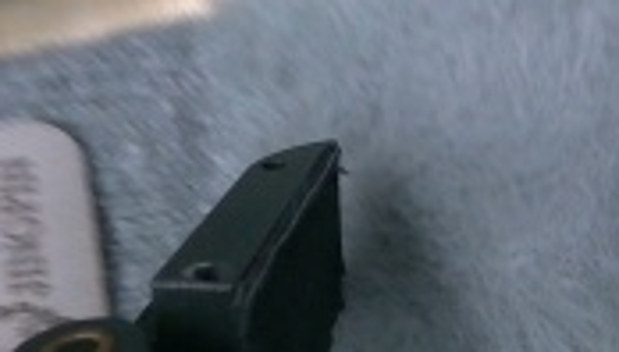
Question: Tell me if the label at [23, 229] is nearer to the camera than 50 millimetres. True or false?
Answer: false

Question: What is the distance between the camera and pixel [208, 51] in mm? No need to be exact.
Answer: roughly 119 millimetres

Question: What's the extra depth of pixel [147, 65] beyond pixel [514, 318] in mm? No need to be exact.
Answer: roughly 20 millimetres

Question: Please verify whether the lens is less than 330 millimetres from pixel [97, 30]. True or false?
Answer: true

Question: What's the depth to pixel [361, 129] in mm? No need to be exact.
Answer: roughly 109 millimetres

